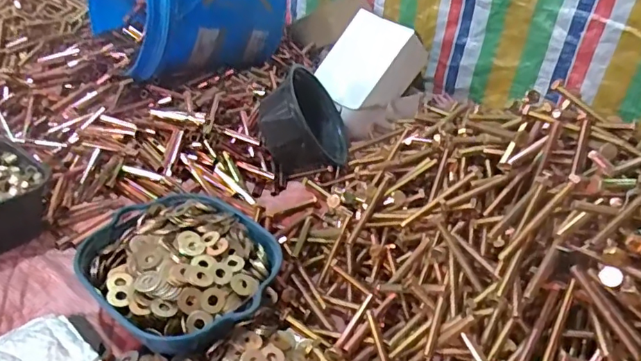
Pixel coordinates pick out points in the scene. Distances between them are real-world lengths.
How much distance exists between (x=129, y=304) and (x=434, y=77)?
83.6 cm

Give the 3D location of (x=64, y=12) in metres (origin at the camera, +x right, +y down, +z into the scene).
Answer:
(-0.507, -0.332, 1.035)

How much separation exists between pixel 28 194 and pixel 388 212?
1.402 ft

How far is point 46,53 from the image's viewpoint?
94.6 centimetres

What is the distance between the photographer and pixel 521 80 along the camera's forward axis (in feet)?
3.30

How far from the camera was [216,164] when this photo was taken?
78.0 cm

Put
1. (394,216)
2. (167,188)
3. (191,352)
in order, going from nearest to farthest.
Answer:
(191,352) → (394,216) → (167,188)

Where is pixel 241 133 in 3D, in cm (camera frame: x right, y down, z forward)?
(-12.4, -7.3, 81.5)

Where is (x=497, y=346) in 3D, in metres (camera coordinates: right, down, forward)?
(0.161, 0.151, 0.475)

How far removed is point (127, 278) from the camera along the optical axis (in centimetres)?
52.1

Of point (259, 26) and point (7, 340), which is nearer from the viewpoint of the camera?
point (7, 340)

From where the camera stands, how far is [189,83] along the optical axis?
911 mm

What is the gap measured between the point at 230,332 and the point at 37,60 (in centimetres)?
67.7

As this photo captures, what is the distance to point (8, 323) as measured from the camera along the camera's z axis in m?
0.55

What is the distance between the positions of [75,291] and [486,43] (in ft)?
2.75

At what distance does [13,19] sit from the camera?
1.03 metres

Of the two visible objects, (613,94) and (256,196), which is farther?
(613,94)

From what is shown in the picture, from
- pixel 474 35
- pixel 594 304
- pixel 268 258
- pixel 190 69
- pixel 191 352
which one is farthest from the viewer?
pixel 474 35

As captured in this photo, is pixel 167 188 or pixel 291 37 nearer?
pixel 167 188

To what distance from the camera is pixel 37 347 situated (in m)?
0.50

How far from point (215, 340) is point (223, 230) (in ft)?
0.40

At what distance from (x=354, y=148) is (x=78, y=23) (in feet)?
1.91

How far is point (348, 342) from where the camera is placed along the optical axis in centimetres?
52.9
